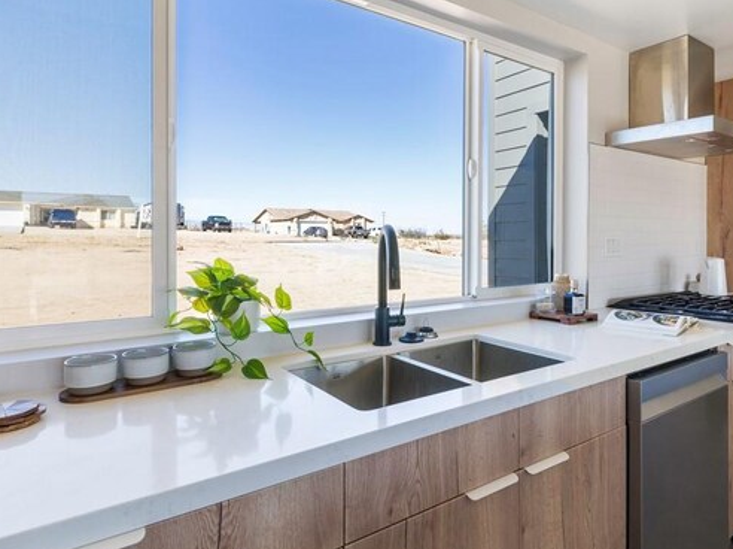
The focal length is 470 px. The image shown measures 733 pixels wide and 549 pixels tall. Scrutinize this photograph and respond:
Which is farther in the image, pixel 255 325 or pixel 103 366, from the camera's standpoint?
pixel 255 325

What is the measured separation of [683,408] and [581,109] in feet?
5.17

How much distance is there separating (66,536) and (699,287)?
3250mm

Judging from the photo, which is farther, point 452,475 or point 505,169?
point 505,169

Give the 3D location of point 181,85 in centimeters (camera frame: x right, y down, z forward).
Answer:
(-60, -62, 155)

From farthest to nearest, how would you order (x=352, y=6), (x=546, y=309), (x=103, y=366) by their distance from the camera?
(x=546, y=309) > (x=352, y=6) > (x=103, y=366)

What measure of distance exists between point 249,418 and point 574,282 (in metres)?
1.82

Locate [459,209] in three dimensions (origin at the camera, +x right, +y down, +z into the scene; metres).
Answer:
(0.45, -0.31, 2.21)

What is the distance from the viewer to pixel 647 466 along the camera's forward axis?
4.71 feet

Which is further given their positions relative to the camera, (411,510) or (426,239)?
(426,239)

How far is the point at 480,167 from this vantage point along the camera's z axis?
221cm

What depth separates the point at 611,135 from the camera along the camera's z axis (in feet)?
7.92

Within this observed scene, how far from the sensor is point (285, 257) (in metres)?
1.78

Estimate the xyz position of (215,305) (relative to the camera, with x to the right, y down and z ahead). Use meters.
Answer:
(-0.43, 0.08, 1.37)

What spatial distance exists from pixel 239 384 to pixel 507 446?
72 centimetres

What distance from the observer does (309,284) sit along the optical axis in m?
1.83

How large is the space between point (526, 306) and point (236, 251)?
4.45 ft

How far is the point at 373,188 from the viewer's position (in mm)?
1973

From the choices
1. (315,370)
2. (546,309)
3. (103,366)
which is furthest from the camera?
(546,309)

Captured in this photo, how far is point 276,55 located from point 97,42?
1.87ft

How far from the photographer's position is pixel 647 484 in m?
1.44

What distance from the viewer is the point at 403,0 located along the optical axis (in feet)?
6.19

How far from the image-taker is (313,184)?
1.84m
